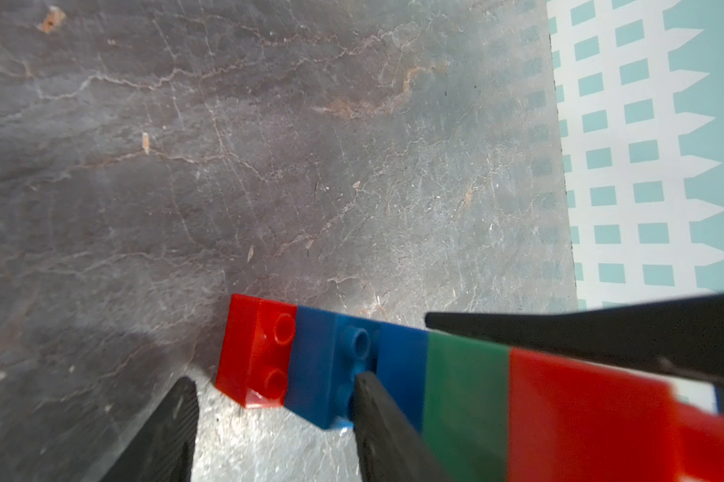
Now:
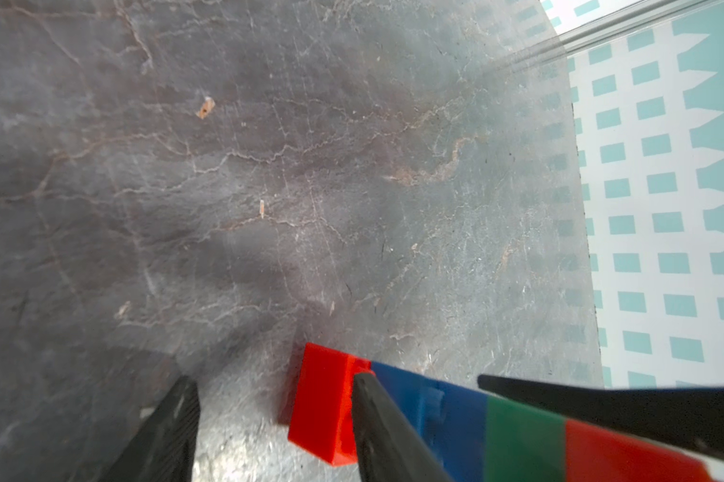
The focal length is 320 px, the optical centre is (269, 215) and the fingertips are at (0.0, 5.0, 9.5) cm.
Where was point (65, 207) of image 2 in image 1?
out of view
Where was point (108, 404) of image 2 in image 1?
out of view
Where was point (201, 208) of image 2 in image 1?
[55, 141]
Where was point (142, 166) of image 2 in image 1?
out of view
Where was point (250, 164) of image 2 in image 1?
[125, 90]
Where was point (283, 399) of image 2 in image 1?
[189, 352]
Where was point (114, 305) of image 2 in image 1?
out of view
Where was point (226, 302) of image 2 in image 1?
[101, 250]
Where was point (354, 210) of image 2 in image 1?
[276, 144]
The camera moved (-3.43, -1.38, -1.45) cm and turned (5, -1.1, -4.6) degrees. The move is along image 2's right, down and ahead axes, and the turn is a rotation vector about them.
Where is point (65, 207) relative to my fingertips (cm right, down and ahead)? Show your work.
Match in image 1: out of view, so can't triangulate
Depth by eye ~ 8.3 cm
Right of the camera = (x - centre x) * depth / focal length = (65 - 269) * 8.3 / 320 = -5.3 cm
Down from the camera = (y - centre y) * depth / focal length = (207 - 215) * 8.3 / 320 = -0.2 cm
From the fingertips = (right, down, depth) - fingertips = (-5.3, -0.2, 8.3) - (0.0, 5.0, 9.5) = (-5.3, -5.2, -1.2) cm
Between the fingers? no
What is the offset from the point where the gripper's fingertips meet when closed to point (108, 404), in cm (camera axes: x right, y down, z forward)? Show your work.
Match in image 1: out of view, so can't triangulate
Depth by eye ~ 8.4 cm
Right of the camera ~ -4.3 cm
Down from the camera ~ 4.7 cm
From the fingertips = (right, down, depth) - fingertips = (-4.3, 4.7, 8.4) - (0.0, 5.0, 9.5) = (-4.3, -0.3, -1.1) cm
Between the fingers? maybe
